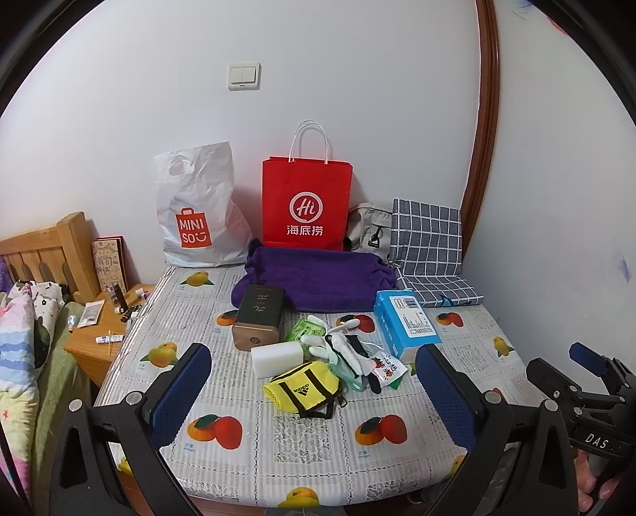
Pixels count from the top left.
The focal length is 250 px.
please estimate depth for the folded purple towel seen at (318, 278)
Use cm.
About 63.0 cm.
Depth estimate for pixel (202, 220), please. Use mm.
Roughly 513 mm from the viewpoint.
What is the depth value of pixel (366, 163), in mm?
About 684 mm from the camera.
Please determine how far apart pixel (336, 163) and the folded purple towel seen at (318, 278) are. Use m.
approx 0.302 m
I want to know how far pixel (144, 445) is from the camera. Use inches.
The depth is 1.7 in.
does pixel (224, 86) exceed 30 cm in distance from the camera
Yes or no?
yes
